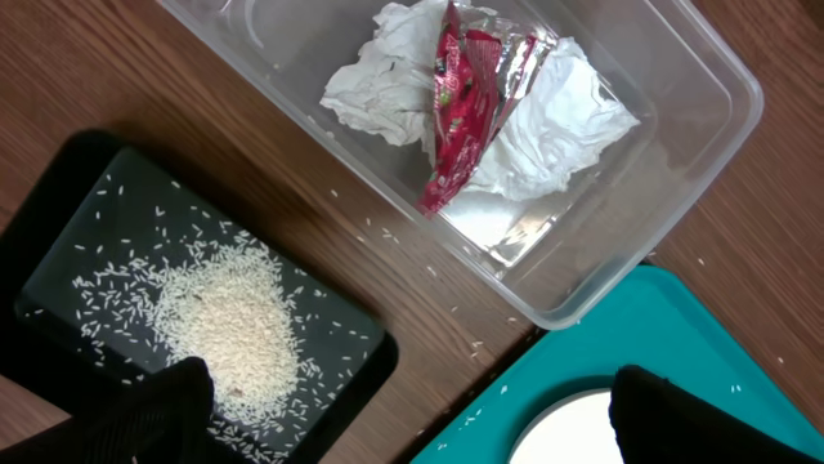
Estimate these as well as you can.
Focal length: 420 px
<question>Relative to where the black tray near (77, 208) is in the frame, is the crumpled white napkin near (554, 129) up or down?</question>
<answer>up</answer>
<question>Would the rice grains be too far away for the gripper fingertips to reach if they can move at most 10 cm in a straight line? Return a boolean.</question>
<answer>true</answer>
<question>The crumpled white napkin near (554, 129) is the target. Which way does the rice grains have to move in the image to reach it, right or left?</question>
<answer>right</answer>
